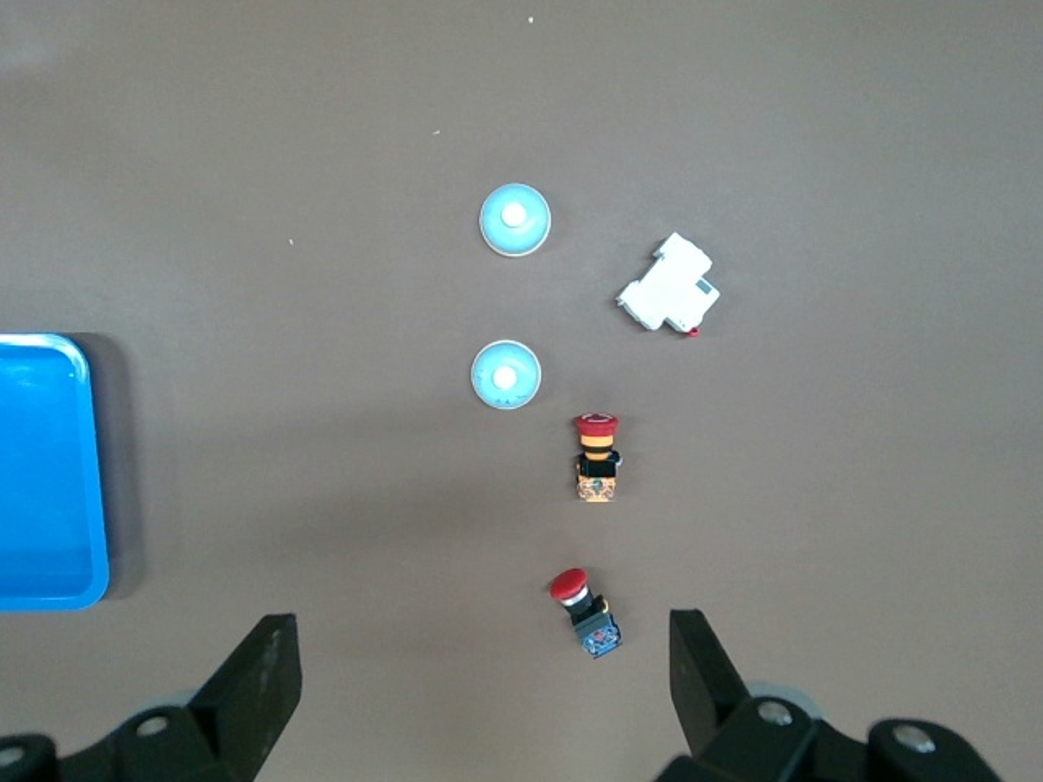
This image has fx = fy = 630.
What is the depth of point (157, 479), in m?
0.61
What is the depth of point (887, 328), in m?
0.58
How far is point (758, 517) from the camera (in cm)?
60.2
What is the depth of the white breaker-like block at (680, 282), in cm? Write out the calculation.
Physical size ~ 7.9 cm
Opposite edges: (645, 325), (705, 254)
Size in the image = sqrt((705 - 645)**2 + (325 - 254)**2) = 93 px
Depth = focal length * physical size / size in the image = 630 * 7.9 / 93 = 53.5 cm
